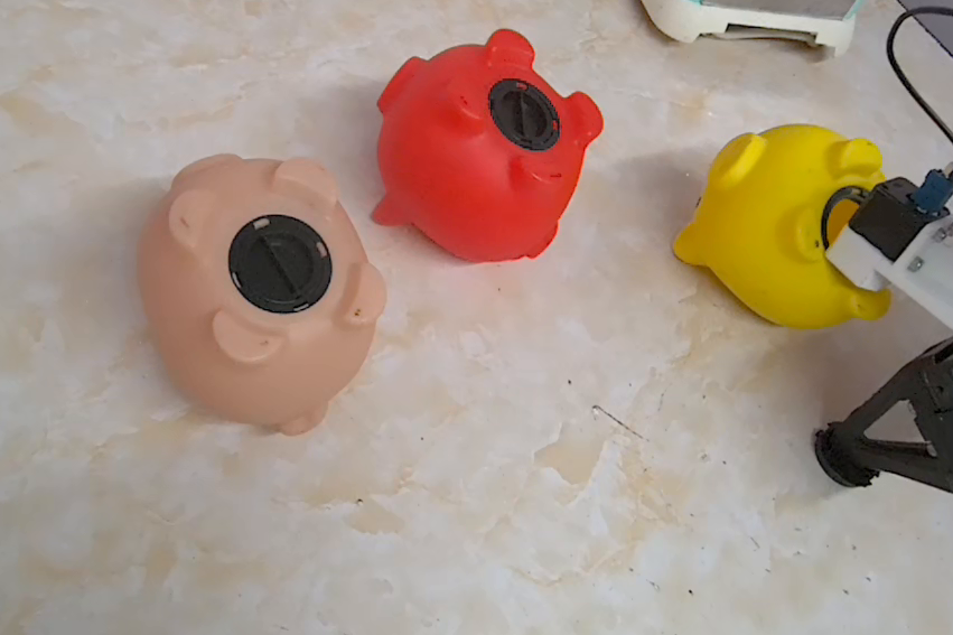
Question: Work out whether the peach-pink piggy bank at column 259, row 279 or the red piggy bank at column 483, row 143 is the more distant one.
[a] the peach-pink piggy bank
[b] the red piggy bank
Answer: [b] the red piggy bank

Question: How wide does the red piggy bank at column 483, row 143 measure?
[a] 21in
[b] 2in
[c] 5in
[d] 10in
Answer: [c] 5in

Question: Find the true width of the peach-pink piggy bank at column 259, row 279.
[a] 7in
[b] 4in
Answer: [b] 4in

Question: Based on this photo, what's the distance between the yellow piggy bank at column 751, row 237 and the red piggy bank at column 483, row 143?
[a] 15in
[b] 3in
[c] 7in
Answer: [c] 7in

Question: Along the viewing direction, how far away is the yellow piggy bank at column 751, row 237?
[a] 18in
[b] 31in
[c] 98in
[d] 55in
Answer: [a] 18in

